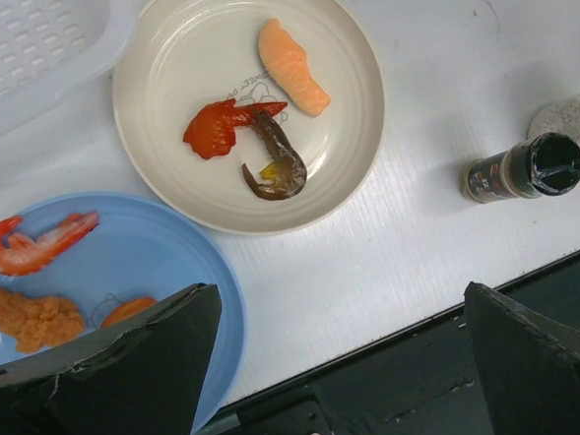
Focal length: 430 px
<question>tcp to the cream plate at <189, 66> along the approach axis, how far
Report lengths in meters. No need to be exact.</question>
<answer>Roughly 0.23 m.</answer>
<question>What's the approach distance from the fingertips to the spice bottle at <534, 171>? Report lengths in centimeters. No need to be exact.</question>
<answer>About 12 cm.</answer>
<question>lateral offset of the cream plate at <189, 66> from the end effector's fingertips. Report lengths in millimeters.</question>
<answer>Around 118 mm left.</answer>
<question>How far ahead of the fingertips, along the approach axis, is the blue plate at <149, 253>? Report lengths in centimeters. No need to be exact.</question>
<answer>Something like 12 cm.</answer>
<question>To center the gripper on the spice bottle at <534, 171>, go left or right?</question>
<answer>Confirmed: right.</answer>
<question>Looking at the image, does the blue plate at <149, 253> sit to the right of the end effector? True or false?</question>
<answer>false</answer>
